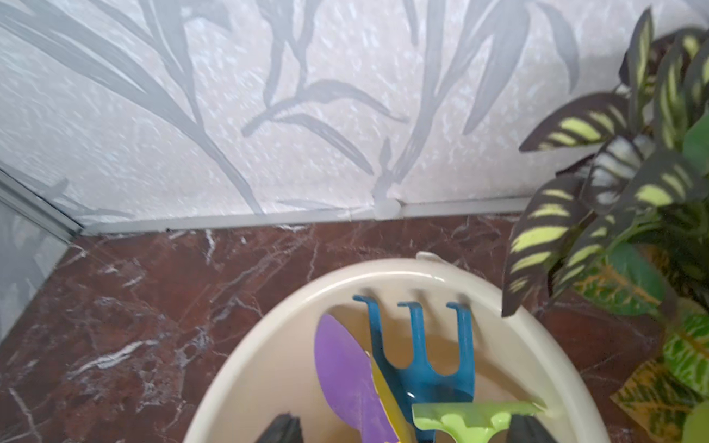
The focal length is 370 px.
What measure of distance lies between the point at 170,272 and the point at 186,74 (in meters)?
0.272

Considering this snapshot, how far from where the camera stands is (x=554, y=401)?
170 millimetres

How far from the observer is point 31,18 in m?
0.422

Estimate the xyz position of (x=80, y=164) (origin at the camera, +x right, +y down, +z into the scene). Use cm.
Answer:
(-40.3, -7.9, 60.8)

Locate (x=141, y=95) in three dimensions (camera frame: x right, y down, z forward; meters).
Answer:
(-0.251, -0.141, 0.477)

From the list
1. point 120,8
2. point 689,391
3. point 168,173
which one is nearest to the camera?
point 689,391

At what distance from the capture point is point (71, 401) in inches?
19.74

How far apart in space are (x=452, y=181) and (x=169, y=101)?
35.9 centimetres

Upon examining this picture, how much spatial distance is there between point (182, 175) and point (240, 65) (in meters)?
0.231

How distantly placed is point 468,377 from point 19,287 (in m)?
0.777

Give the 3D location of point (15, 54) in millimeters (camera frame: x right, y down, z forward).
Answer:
(-375, -175, 465)

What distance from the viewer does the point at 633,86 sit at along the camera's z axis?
0.154 metres

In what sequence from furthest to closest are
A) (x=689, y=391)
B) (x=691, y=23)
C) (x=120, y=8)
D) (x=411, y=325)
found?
1. (x=120, y=8)
2. (x=691, y=23)
3. (x=411, y=325)
4. (x=689, y=391)

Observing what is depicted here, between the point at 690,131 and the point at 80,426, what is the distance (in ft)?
2.053

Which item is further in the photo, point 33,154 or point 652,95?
point 33,154

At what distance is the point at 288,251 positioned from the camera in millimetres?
521

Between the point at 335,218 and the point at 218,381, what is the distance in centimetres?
32.3

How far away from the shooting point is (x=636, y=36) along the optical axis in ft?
0.475

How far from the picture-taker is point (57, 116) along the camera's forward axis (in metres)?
0.530

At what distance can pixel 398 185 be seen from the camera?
50.1cm

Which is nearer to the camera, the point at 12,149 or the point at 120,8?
the point at 120,8

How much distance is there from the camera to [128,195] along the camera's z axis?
2.126ft

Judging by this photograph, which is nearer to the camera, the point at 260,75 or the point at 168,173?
the point at 260,75
